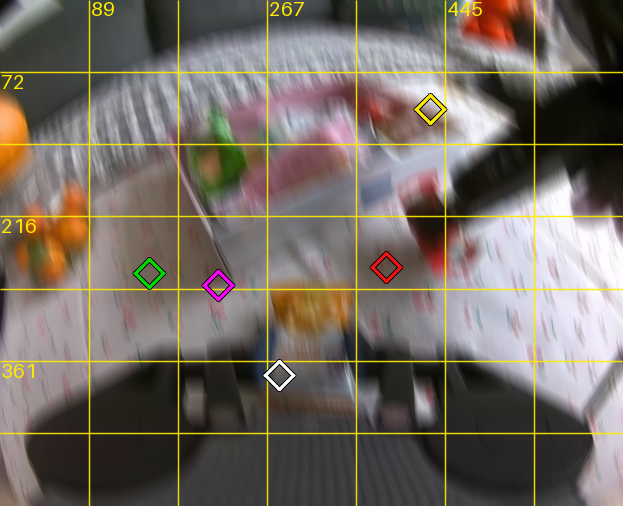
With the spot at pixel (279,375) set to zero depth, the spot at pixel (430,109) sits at 0.125 m.
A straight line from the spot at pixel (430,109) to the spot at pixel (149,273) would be 0.313 m long.
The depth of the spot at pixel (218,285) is 0.202 m.
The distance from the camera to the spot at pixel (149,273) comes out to 0.216 m.
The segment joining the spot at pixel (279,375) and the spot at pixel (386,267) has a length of 0.106 m.
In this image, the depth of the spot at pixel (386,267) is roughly 0.193 m.
